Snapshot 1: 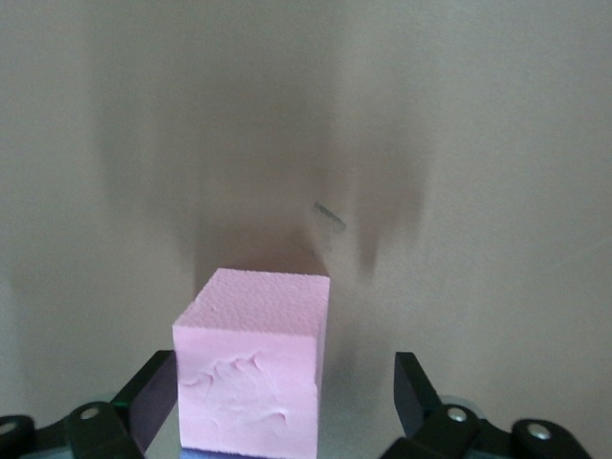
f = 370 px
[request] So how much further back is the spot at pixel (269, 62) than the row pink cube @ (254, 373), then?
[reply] 23 mm
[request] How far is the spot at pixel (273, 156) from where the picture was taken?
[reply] 180 mm
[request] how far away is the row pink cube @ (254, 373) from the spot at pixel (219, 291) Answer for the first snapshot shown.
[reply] 44 mm
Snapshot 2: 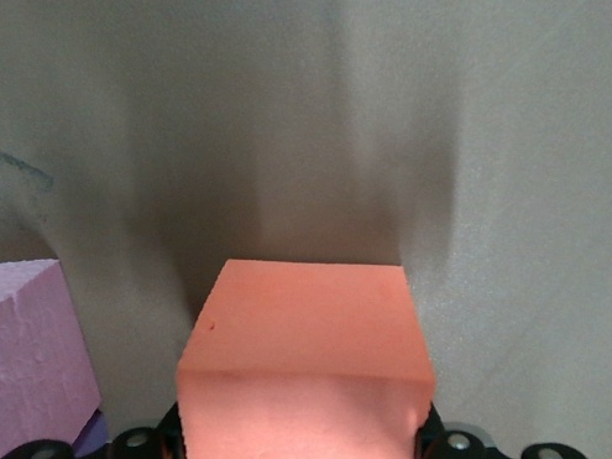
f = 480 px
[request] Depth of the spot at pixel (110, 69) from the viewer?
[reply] 149 mm
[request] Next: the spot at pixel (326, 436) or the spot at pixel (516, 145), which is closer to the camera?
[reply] the spot at pixel (326, 436)
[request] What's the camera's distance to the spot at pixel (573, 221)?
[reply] 156 mm
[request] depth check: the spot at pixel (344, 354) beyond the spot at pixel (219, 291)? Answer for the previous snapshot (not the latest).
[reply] yes
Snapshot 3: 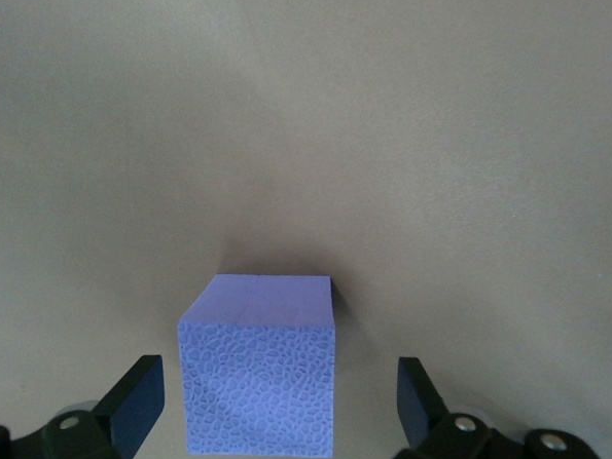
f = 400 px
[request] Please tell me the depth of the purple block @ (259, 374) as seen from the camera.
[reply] 143 mm
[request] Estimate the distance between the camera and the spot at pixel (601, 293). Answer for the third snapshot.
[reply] 202 mm
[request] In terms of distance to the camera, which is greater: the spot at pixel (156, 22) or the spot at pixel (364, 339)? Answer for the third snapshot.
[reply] the spot at pixel (364, 339)
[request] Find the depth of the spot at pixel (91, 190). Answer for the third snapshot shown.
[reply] 199 mm
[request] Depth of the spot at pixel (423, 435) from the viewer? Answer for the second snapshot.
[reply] 118 mm
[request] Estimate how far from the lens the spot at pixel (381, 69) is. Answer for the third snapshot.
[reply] 184 mm
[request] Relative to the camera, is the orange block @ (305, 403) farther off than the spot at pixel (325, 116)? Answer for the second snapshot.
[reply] no
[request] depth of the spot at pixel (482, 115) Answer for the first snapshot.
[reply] 167 mm
